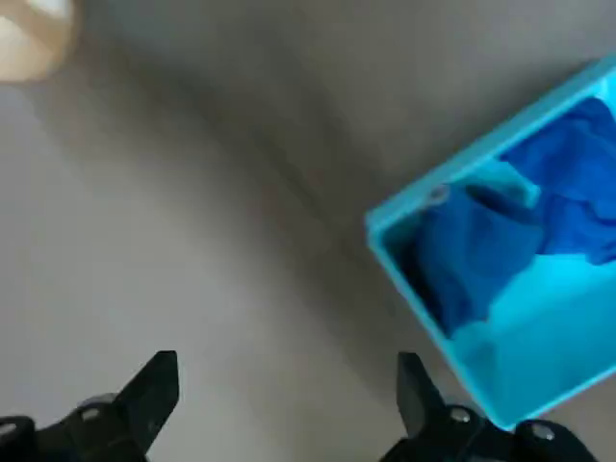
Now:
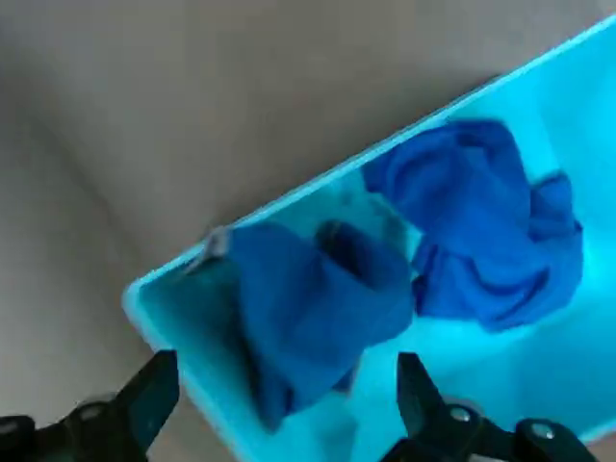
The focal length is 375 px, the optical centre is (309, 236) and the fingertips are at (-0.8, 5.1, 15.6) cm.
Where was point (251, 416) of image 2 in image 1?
[433, 325]
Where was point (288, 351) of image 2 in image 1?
[468, 272]
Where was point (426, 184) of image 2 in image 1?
[549, 151]
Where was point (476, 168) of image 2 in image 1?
[586, 135]
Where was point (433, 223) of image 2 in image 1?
[556, 179]
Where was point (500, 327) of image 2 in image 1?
[608, 256]
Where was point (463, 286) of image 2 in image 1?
[579, 224]
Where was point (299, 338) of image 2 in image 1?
[475, 262]
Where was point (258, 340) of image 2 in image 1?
[452, 263]
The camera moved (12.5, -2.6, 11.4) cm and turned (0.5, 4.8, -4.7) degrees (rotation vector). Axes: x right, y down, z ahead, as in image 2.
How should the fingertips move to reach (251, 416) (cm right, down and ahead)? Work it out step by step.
Match in image 1: (433, 325)
Lens distortion: small
Without the rotation = (433, 325) rotated by (-0.5, -4.8, 4.7) degrees = (392, 335)
Parallax in x = 392 − 251 = 141 px
Pixels from centre = 392 − 309 = 83 px
Depth = (focal length × move right − pixels from centre × move ahead) ÷ parallax = (375 × 12.5 − 83 × 11.4) ÷ 141 = (4687.5 − 946.2) ÷ 141 = 3741.3 ÷ 141 = 26.5 cm
Right of the camera = (x − centre x) × depth ÷ focal length = (251 − 309) × 26.5 ÷ 375 = -4.1 cm
Down from the camera = (y − centre y) × depth ÷ focal length = (416 − 236) × 26.5 ÷ 375 = 12.7 cm
Offset = (right, down, depth) − fingertips = (-4.1, 12.7, 26.5) − (-0.8, 5.1, 15.6) = (-3.3, 7.6, 10.9) cm
Between the fingers? no
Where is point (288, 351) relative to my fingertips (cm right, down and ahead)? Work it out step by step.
Match in image 1: (468, 272)
Lens distortion: small
Without the rotation = (468, 272) rotated by (-0.5, -4.8, 4.7) degrees = (429, 285)
Parallax in x = 429 − 288 = 141 px
Pixels from centre = 429 − 309 = 120 px
Depth = (focal length × move right − pixels from centre × move ahead) ÷ parallax = (375 × 12.5 − 120 × 11.4) ÷ 141 = (4687.5 − 1368) ÷ 141 = 3319.5 ÷ 141 = 23.5 cm
Right of the camera = (x − centre x) × depth ÷ focal length = (288 − 309) × 23.5 ÷ 375 = -1.3 cm
Down from the camera = (y − centre y) × depth ÷ focal length = (351 − 236) × 23.5 ÷ 375 = 7.2 cm
Offset = (right, down, depth) − fingertips = (-1.3, 7.2, 23.5) − (-0.8, 5.1, 15.6) = (-0.5, 2.1, 7.9) cm
Between the fingers? no
